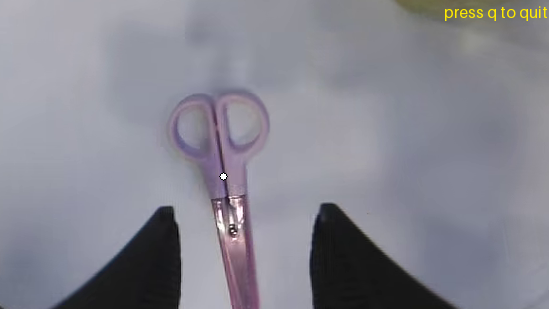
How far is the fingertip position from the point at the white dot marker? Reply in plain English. Estimated at 132 mm.
